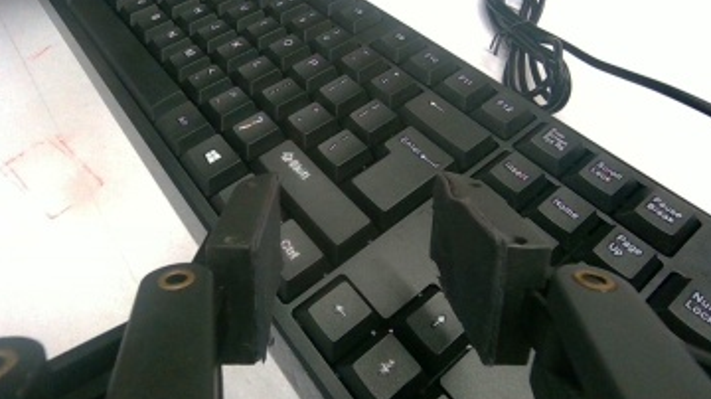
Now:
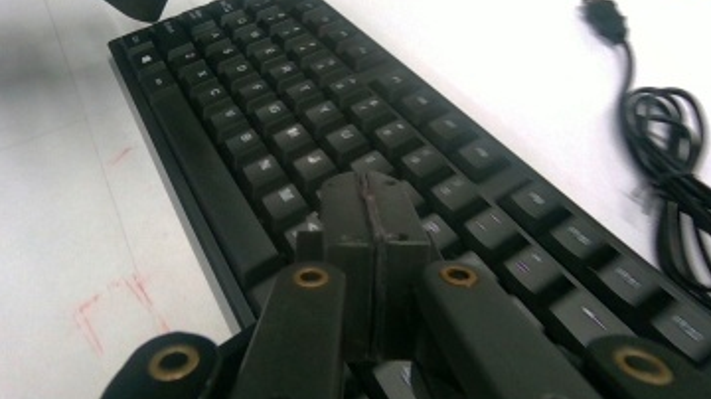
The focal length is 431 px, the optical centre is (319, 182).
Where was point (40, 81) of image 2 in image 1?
out of view
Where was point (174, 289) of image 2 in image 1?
[95, 141]
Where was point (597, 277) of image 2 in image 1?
[443, 82]
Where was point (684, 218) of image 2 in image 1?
[525, 56]
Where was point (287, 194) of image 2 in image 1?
[191, 52]
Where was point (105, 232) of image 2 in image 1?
[29, 107]
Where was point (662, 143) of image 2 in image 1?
[516, 11]
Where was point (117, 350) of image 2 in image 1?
[43, 187]
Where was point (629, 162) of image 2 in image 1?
[490, 28]
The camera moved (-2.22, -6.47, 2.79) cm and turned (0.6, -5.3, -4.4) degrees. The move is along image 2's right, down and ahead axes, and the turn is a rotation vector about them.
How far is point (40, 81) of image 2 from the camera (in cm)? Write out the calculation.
Match in image 1: out of view, so can't triangulate
Estimated depth ≈ 25.8 cm
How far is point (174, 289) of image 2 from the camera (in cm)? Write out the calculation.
Match in image 1: (95, 141)
Lens distortion: small
With the camera's turn undone = (95, 141) rotated by (-0.6, 5.3, 4.4) degrees = (147, 132)
Shift in y = 132 − 289 = -157 px
Pixels from centre = 132 − 182 = -50 px
Depth = (focal length × move down − pixels from centre × move ahead) / shift = (431 × (-6.47) − (-50) × 2.79) / (-157) = (-2788.57 − (-139.5)) / (-157) = -2649.07 / (-157) = 16.9 cm
